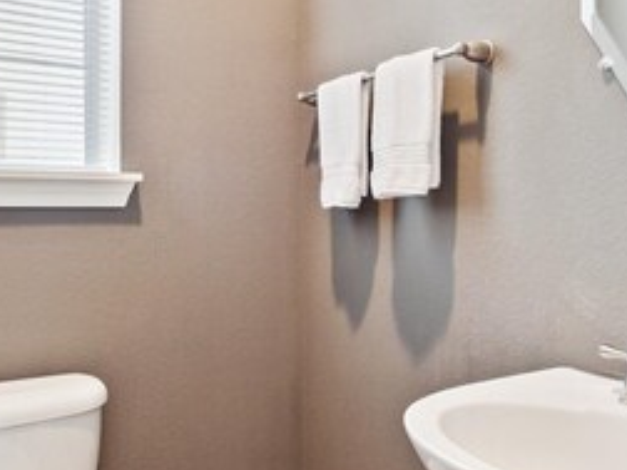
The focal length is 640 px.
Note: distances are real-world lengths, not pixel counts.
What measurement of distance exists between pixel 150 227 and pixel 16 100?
1.41 ft

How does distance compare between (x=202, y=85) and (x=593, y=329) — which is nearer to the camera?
(x=593, y=329)

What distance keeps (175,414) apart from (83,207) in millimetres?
588

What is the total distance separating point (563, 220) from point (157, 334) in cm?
104

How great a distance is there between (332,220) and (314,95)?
1.09 ft

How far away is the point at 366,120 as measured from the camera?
4.92 feet

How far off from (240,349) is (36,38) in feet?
3.10

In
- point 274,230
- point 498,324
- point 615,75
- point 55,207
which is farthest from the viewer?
point 274,230

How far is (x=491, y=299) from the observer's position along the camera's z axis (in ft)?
4.22

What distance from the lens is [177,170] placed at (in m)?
1.70

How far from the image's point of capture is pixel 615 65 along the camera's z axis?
41.2 inches

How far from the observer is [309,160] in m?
1.86

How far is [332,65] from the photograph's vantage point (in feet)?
5.68

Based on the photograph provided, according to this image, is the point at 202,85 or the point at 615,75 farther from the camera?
the point at 202,85

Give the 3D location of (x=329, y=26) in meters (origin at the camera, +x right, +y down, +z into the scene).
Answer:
(0.05, -0.56, 1.74)

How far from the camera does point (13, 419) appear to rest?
1.33m

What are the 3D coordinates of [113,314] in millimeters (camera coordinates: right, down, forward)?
(-498, 198, 1621)

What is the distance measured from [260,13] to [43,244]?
0.85m

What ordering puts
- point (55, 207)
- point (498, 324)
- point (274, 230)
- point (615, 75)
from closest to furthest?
point (615, 75)
point (498, 324)
point (55, 207)
point (274, 230)

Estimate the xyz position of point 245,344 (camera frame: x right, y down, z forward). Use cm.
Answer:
(-19, 31, 181)

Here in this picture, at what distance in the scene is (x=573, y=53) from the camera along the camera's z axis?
3.66 feet

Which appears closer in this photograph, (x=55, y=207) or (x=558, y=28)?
(x=558, y=28)

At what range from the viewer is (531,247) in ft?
3.94
